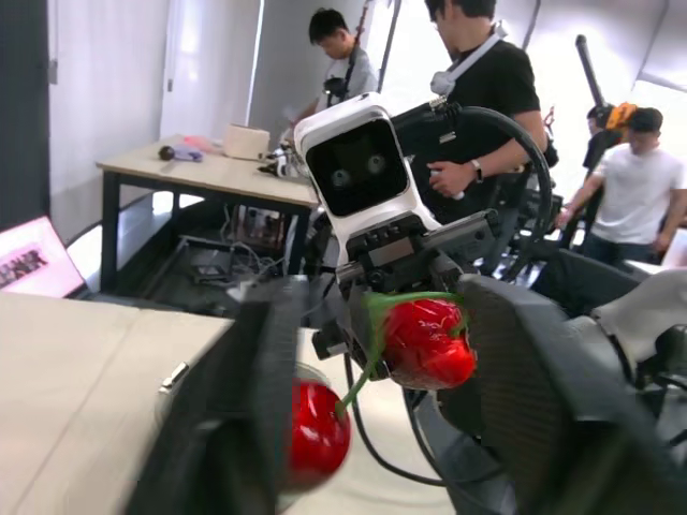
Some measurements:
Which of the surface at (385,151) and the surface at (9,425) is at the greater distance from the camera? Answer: The surface at (9,425)
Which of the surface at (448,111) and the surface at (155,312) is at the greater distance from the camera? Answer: The surface at (155,312)
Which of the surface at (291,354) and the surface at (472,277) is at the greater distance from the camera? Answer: The surface at (472,277)
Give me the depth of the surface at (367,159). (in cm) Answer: 19.7 centimetres
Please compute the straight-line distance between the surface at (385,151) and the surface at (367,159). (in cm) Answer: 0.9 centimetres
